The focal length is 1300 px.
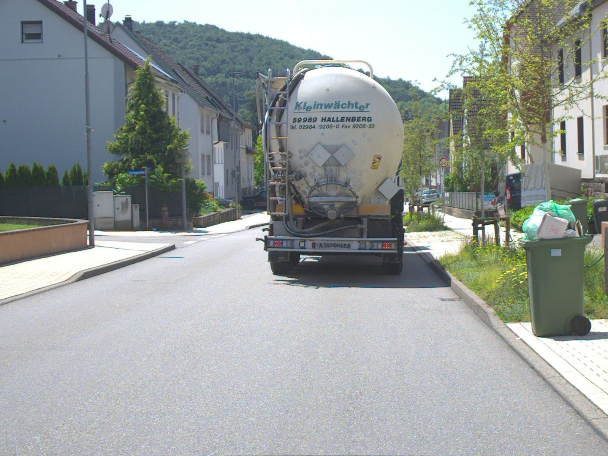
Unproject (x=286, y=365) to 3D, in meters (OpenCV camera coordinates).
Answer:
(-0.16, 1.24, 11.82)

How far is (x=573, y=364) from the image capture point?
11506 millimetres

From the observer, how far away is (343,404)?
31.7 ft

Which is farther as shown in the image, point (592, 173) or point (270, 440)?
point (592, 173)

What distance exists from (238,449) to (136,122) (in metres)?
49.8

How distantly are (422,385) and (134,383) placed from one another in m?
2.35

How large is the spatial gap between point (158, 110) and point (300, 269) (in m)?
29.6

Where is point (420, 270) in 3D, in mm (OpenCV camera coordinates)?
(2351, 855, 26356)

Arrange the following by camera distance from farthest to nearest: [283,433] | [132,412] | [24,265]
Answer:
[24,265] → [132,412] → [283,433]

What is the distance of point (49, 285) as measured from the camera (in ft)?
69.9

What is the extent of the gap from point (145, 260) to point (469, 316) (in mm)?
13488

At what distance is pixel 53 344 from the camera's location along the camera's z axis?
13.7 metres

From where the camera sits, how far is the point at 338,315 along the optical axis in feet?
54.3

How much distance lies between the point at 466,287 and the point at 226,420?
40.1ft

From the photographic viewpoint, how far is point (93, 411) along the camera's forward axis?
9.31m

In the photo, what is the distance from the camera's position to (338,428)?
8.69m

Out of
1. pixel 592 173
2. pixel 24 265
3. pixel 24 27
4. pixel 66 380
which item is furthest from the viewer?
pixel 24 27

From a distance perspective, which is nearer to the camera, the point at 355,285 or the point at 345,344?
the point at 345,344

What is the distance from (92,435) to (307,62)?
14.9m

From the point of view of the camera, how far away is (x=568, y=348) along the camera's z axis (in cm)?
1268

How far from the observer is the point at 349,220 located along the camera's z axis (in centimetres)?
2494

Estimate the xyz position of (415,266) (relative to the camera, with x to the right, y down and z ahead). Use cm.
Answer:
(233, 81, 2722)

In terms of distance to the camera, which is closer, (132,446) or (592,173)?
(132,446)
